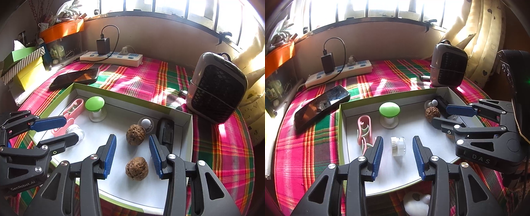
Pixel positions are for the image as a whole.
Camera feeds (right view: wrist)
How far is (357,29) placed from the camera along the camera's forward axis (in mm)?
308

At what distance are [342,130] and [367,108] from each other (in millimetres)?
65

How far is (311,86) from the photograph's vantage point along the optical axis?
0.250m

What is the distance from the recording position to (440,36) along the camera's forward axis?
42.6cm

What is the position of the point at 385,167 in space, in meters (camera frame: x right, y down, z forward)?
(-0.017, 0.075, 0.128)

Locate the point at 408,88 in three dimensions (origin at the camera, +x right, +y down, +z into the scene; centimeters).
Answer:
(2.8, -6.6, 26.7)

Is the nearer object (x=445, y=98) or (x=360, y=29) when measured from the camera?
(x=445, y=98)

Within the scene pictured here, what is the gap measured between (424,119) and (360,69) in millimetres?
260

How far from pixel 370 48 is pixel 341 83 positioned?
0.241 meters

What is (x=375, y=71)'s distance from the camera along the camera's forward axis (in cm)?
33.5

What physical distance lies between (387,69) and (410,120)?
247 mm

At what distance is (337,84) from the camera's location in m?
0.272

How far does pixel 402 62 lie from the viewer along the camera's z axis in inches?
16.77

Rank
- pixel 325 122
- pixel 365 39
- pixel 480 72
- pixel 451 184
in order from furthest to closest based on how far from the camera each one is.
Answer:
pixel 480 72 > pixel 365 39 > pixel 325 122 > pixel 451 184

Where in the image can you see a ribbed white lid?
(398, 146)

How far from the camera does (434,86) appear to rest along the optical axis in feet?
0.941

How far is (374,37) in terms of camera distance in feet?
1.188

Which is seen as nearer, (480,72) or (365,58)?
(365,58)
